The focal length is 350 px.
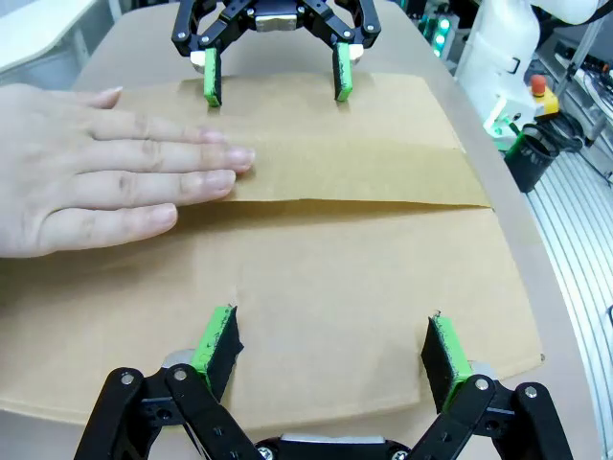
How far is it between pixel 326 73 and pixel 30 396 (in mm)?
301

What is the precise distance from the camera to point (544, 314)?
0.898 ft

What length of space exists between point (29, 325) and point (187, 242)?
0.350ft

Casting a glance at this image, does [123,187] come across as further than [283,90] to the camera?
No

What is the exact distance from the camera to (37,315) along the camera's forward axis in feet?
0.485

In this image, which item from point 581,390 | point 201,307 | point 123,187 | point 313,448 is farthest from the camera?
point 581,390

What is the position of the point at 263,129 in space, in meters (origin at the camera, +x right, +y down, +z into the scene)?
(-0.028, -0.070, 0.222)

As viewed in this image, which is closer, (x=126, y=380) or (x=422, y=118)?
(x=126, y=380)

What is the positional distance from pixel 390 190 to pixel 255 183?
0.076 meters

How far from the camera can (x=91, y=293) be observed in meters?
0.158

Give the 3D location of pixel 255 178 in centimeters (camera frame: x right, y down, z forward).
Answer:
(-2.8, -3.1, 18.7)

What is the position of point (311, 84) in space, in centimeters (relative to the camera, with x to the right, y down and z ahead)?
(0.4, -11.6, 25.2)

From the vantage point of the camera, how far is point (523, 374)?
0.800ft

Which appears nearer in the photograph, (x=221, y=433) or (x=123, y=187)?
(x=221, y=433)

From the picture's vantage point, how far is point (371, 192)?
19.1cm

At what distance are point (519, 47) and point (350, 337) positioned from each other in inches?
22.03

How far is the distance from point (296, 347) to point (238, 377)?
3.0 centimetres

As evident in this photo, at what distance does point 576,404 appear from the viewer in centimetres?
22.4

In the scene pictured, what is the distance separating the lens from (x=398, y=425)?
224 mm

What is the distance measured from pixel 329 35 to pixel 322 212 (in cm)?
13.4

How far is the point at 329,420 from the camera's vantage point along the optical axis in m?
0.137

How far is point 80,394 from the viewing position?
0.130 meters

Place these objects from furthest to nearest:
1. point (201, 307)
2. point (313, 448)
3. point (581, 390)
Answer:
1. point (581, 390)
2. point (201, 307)
3. point (313, 448)
